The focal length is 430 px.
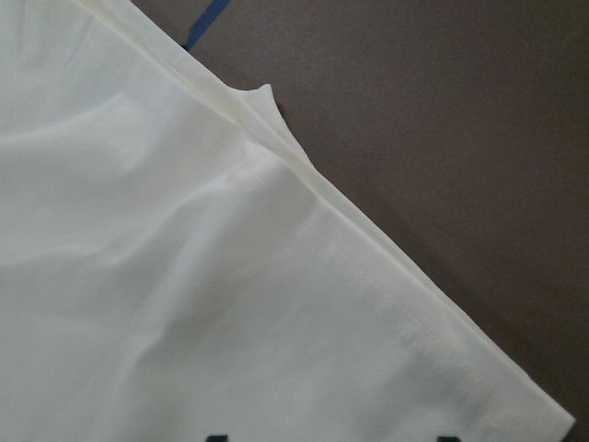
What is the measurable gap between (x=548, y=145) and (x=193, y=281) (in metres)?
0.16

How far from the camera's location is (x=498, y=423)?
0.15 metres

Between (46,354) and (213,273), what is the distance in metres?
0.10

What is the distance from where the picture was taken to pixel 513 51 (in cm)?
17.9

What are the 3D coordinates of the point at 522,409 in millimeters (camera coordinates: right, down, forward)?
(78, 65, 146)

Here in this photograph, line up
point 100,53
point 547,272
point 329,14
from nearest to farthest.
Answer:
point 547,272 → point 329,14 → point 100,53

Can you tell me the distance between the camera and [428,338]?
158mm

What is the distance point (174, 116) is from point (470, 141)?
14.1 centimetres

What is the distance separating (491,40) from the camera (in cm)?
18.3

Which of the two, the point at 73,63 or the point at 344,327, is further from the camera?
the point at 73,63

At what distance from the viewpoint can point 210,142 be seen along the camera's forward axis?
20.6 centimetres

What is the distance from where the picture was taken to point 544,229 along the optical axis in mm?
160

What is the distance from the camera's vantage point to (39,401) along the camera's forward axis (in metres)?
0.21

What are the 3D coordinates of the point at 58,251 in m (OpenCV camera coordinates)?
(-0.123, 0.017, 0.221)

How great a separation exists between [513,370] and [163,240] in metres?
0.15

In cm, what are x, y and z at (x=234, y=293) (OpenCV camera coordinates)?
(-2.7, 3.2, 18.4)

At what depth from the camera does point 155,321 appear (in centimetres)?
19.3

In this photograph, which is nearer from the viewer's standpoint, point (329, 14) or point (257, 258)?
point (257, 258)

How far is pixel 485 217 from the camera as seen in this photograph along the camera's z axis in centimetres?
16.8

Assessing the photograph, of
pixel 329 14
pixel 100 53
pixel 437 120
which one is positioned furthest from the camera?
pixel 100 53

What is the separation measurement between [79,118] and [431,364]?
221 millimetres

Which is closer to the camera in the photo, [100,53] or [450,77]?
[450,77]

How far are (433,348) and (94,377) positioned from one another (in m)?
0.16
